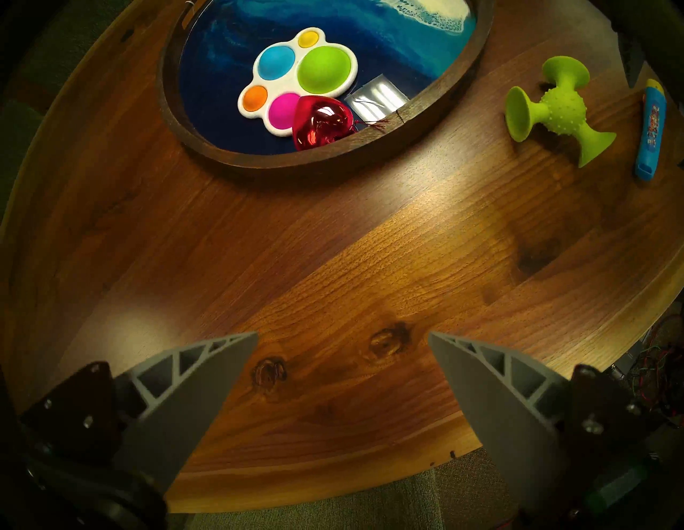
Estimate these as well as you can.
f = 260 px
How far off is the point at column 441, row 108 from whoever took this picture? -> 22.6 cm, roughly.
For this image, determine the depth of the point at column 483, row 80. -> I'd say 24.0 cm.
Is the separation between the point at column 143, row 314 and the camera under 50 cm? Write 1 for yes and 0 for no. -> 1
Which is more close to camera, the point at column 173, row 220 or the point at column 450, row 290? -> The point at column 450, row 290, it seems.
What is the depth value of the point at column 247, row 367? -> The point at column 247, row 367 sits about 29.8 cm away.
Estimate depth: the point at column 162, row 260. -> Looks like 33.1 cm.
